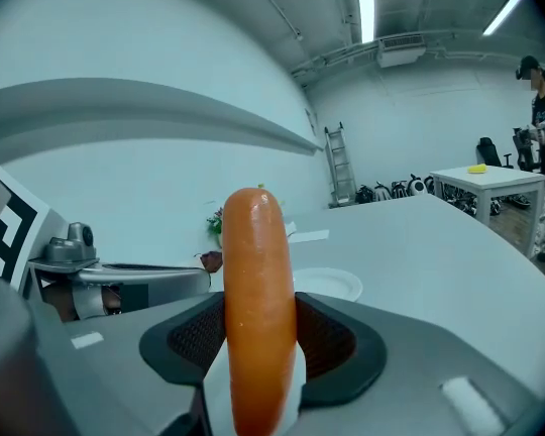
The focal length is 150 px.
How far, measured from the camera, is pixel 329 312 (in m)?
0.070

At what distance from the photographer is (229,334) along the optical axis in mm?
85

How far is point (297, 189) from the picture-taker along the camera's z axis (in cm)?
172.3

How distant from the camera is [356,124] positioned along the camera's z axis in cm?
277.6

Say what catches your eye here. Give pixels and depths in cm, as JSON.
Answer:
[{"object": "sausage", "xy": [259, 308], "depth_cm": 8.2}, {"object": "plate", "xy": [327, 283], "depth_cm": 28.1}]

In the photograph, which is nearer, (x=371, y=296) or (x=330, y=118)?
(x=371, y=296)

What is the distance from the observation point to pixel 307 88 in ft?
9.853

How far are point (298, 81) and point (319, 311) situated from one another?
156.29 inches

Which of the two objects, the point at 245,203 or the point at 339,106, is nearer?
the point at 245,203

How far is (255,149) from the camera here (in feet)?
3.684

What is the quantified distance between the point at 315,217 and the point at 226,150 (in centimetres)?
64.5

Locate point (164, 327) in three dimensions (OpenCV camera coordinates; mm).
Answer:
(-46, 48, 49)

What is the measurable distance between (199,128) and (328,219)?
0.804 meters

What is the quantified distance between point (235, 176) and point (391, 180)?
10.905 ft

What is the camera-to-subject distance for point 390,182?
275.1 cm

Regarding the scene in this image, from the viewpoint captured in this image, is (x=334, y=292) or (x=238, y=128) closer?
(x=334, y=292)

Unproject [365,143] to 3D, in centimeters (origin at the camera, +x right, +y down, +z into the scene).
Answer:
(201.3, -156.6, 280.8)

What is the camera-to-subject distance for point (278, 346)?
0.261 feet
